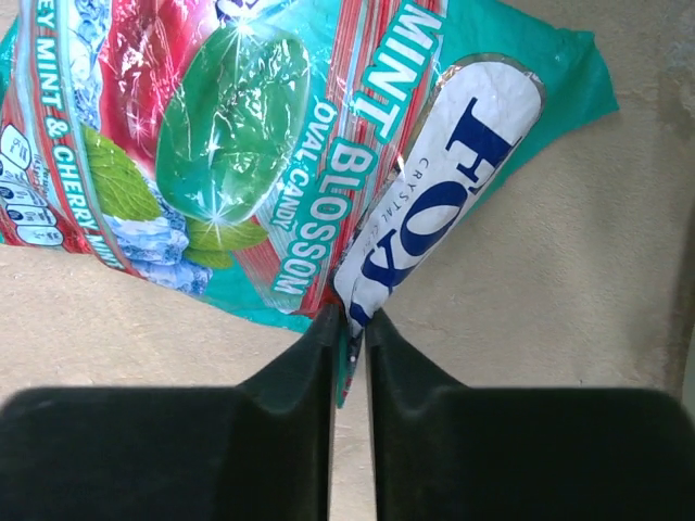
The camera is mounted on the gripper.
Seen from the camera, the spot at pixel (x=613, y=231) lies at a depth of 5.8 in.
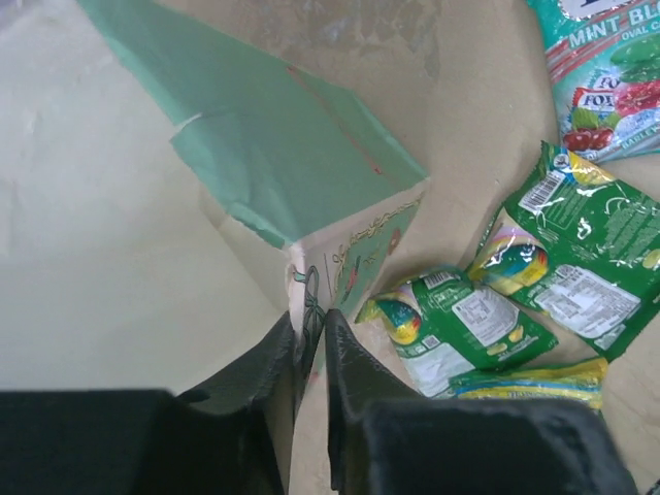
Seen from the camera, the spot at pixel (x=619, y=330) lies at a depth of 13.5 in.
